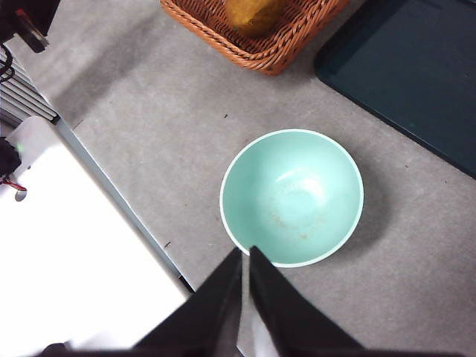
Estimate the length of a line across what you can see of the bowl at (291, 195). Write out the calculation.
Actual size ≈ 12.2 cm
Opposite edges: (227, 169), (356, 225)
Apparent size = √((356 − 227)² + (225 − 169)²) = 141 px
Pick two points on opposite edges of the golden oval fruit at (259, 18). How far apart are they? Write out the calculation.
Actual size ≈ 5.9 cm
Opposite edges: (227, 18), (278, 18)
Apparent size = 278 − 227 = 51 px
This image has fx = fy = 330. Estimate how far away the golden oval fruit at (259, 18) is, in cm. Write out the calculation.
Depth = focal length × actual size / apparent size = 330 × 5.9 / 51 = 38.2 cm
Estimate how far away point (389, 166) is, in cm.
31.7
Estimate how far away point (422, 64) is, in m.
0.336
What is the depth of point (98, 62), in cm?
47.8
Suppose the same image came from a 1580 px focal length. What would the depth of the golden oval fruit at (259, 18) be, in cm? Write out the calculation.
Depth = focal length × actual size / apparent size = 1580 × 5.9 / 51 = 182.8 cm
